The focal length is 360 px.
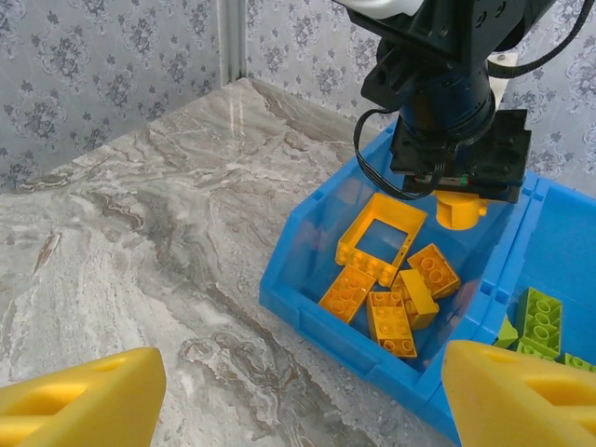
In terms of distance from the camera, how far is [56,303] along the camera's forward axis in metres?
0.329

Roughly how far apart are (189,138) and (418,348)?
40.8cm

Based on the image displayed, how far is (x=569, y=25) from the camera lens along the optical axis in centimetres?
40.7

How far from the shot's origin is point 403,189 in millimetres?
324

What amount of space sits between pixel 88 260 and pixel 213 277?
129 millimetres

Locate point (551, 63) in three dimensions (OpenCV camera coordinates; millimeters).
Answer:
(304, -193, 434)

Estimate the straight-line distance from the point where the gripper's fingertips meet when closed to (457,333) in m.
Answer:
0.173

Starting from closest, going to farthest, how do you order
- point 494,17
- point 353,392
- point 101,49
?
point 494,17
point 353,392
point 101,49

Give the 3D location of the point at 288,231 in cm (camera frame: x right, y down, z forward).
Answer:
(-0.8, 0.6, 27.9)

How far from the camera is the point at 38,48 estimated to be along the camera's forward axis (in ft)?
1.407

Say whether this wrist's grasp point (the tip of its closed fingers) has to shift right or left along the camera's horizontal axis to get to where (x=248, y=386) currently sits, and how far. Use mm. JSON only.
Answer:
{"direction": "left", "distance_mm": 43}

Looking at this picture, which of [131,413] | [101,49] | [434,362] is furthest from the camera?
[101,49]

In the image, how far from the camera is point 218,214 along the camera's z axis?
0.426 meters

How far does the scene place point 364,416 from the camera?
289mm

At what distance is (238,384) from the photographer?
0.297 m

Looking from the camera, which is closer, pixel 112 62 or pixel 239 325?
pixel 239 325

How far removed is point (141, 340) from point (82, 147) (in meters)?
0.360

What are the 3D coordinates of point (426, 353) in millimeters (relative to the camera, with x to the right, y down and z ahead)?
(104, 106, 296)

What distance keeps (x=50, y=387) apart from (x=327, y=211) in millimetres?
259

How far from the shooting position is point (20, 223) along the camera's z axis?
387 mm

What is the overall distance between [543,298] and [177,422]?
1.151 feet

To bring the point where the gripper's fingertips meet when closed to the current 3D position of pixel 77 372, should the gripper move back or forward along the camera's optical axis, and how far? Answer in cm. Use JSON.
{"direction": "back", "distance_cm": 1.7}

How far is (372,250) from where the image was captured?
0.404 m

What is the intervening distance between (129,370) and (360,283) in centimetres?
28.5

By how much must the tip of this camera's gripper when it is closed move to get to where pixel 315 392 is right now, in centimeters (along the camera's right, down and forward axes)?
(1.2, 10.3, 20.5)

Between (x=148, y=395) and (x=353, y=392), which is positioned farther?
(x=353, y=392)

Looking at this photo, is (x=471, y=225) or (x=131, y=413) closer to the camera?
(x=131, y=413)
